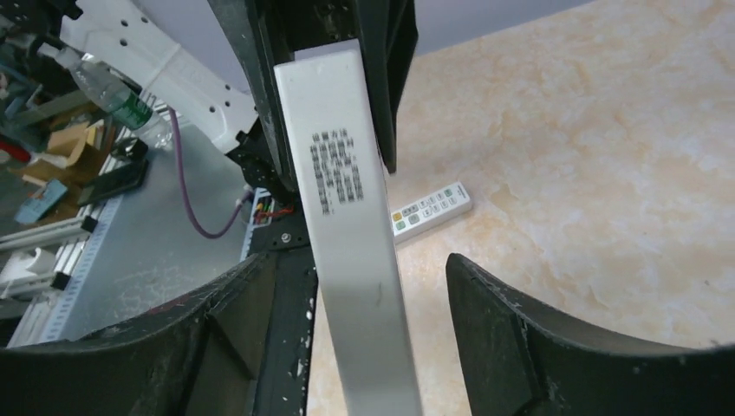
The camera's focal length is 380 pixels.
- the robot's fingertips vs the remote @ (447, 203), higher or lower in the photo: lower
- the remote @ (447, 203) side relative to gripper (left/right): right
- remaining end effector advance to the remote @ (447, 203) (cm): 22.0
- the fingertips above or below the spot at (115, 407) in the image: above
